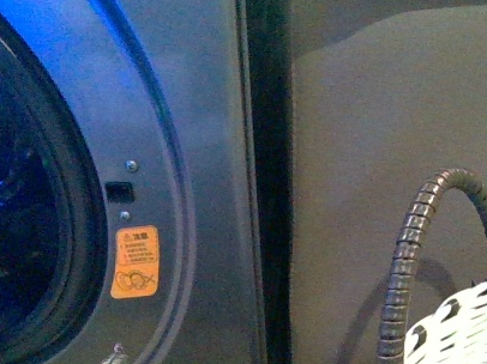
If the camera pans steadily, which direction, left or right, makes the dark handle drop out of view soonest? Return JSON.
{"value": "left"}

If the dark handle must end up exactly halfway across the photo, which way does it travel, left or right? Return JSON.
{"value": "left"}

